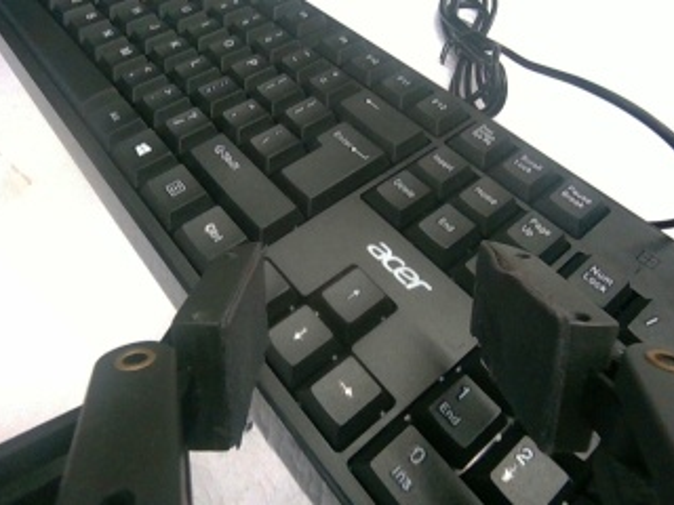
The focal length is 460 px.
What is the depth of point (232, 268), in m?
0.087
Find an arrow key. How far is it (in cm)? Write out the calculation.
Location: (327, 337)
Opposite edges: (274, 364), (325, 326)
Span in pixels = √((325 - 274)² + (364 - 326)²) = 64 px
True span ≈ 1.6 cm
Depth = focal length · true span / span in pixels = 460 · 1.6 / 64 = 11.5 cm
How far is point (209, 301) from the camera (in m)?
0.076
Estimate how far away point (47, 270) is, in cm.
15.4
